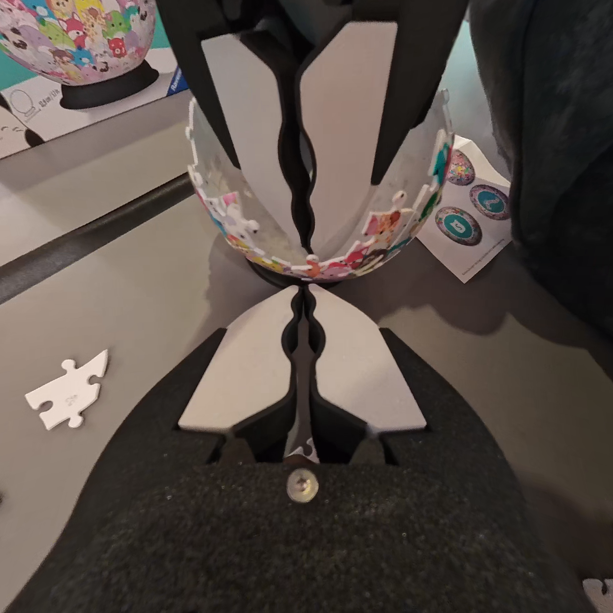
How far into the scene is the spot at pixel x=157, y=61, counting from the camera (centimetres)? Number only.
22.0
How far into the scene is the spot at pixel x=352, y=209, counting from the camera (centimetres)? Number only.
10.1
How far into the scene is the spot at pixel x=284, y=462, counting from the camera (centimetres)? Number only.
14.2
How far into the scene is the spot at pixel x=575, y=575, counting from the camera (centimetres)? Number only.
14.1
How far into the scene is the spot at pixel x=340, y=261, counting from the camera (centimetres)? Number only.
11.6
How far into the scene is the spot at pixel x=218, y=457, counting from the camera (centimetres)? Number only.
5.9
